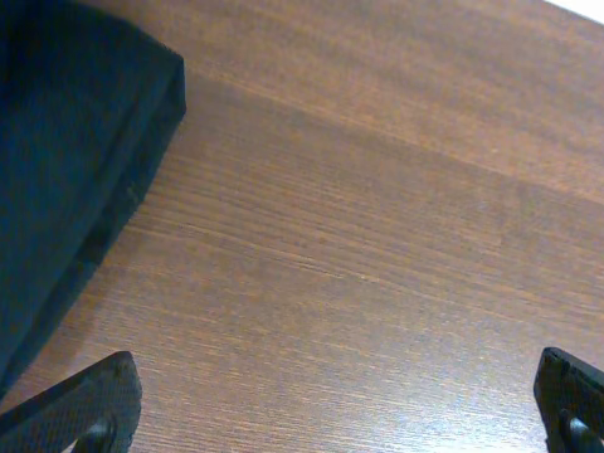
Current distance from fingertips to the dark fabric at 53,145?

It's 17.9 cm.

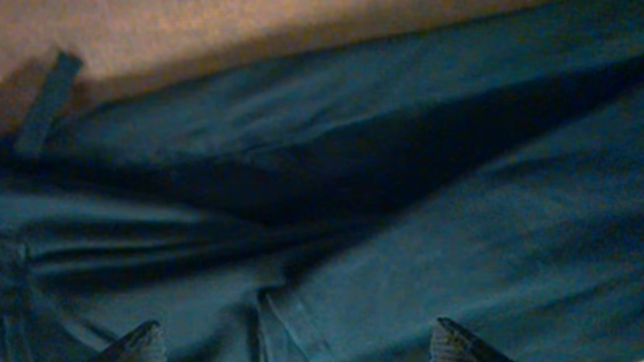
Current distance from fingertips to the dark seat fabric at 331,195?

It's 13.4 cm.

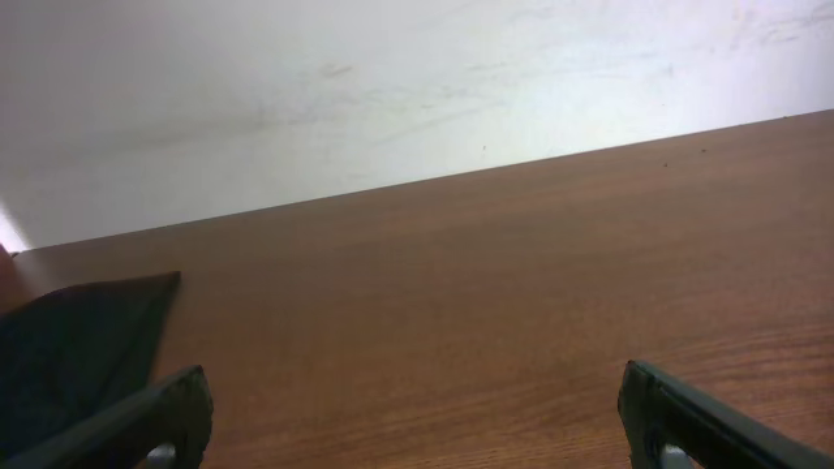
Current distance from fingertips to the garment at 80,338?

It's 42.9 cm.

